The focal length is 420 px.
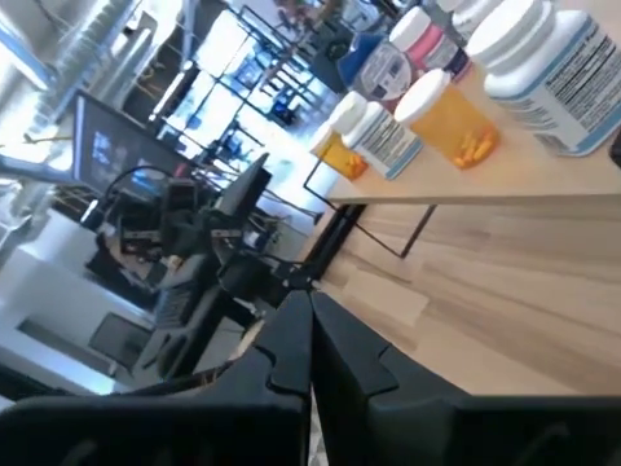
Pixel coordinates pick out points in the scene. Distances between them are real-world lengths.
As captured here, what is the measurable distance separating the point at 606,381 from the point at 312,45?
4.16m

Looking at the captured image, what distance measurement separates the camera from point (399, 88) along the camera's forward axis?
513mm

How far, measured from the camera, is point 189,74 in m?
4.42

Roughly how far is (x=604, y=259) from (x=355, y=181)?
0.25 metres

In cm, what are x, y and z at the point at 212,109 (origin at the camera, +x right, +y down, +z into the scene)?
(-105.4, -132.3, 444.5)

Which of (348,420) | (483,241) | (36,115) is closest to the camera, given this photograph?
(348,420)

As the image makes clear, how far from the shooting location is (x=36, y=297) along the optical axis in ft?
13.77

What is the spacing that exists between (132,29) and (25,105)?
1.36m

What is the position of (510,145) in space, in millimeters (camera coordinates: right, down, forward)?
(137, -61, 305)

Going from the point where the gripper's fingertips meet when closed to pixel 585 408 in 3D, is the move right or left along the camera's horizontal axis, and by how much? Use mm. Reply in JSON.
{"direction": "right", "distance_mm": 23}

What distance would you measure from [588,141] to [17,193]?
16.680 ft

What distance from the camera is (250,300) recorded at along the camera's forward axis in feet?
2.66

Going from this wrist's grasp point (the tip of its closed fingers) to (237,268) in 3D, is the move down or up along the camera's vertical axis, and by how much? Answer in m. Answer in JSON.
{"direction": "down", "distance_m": 0.046}

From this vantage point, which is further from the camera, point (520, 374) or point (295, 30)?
point (295, 30)

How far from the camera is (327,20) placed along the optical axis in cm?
393.5

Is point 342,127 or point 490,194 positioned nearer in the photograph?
point 490,194

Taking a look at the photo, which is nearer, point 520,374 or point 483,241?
point 520,374

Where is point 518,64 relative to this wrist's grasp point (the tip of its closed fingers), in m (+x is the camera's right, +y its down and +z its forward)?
(0.103, -0.104, 0.112)

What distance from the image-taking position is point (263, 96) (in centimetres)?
430.3

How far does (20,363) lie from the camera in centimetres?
404.7

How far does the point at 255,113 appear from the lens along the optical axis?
14.658ft

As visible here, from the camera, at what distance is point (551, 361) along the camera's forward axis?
35.4cm

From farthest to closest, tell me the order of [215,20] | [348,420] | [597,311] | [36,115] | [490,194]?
[215,20], [36,115], [597,311], [490,194], [348,420]

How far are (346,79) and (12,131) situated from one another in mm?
4353

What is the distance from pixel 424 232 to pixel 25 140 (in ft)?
14.26

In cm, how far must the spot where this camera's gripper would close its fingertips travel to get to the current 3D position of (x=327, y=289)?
64.5

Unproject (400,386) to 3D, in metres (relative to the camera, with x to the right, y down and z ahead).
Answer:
(0.013, 0.022, 0.062)
